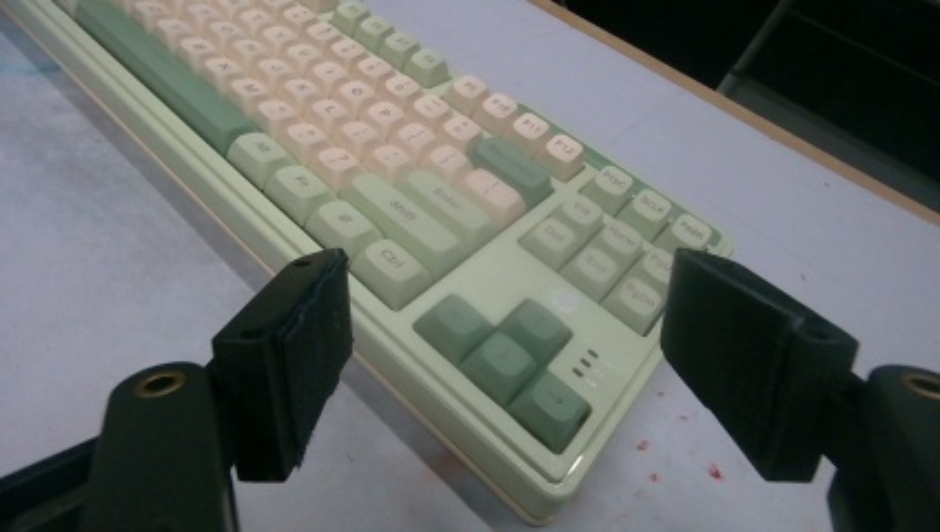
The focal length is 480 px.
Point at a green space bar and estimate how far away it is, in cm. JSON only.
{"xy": [207, 111], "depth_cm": 18.6}
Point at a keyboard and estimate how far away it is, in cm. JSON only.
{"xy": [346, 147], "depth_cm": 19.6}
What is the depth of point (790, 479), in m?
0.07
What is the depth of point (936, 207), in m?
1.31
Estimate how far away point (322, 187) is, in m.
0.17
